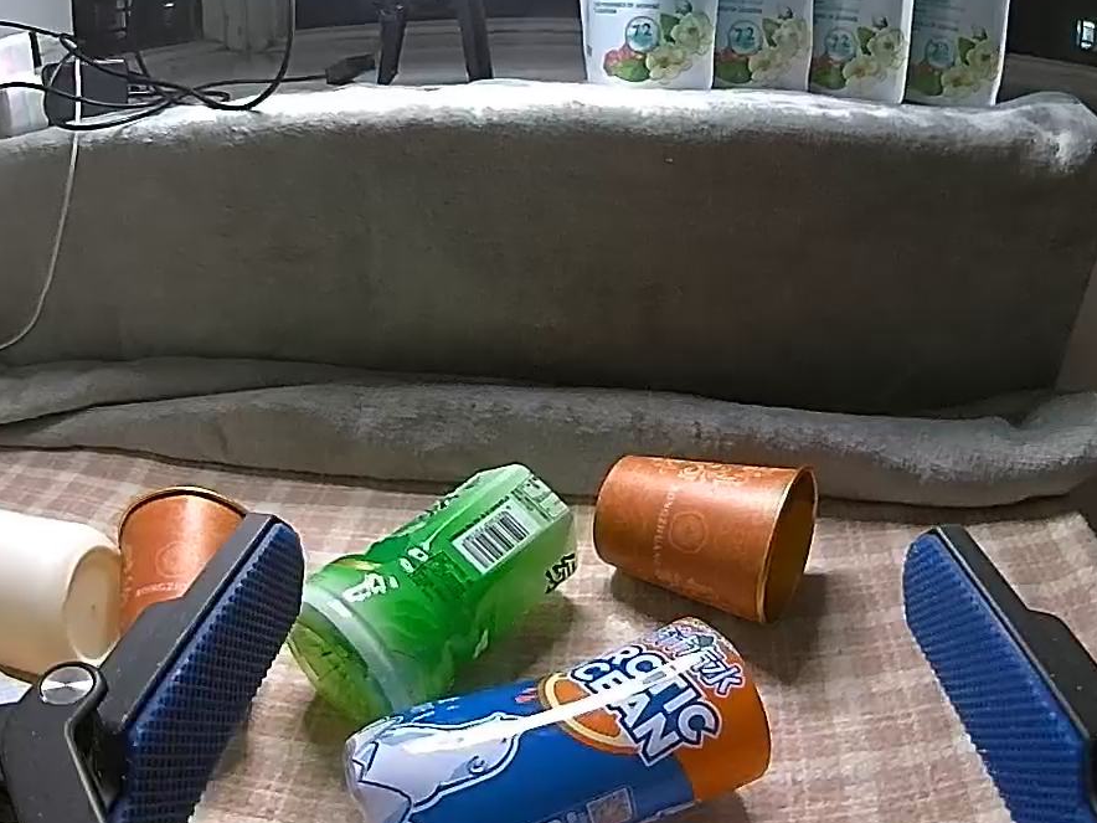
- Which way could the orange cup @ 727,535 slide in the image and risk hitting the blue can @ 493,787, right or left?
- left
- Placing a thin print of this photo face down on a lightbox and looking down through the paper, which side would the orange cup appear on: right or left?
- left
- Suppose a person claims the blue can @ 493,787 is farther from the lens than the orange cup. Is that person right or wrong?
- wrong
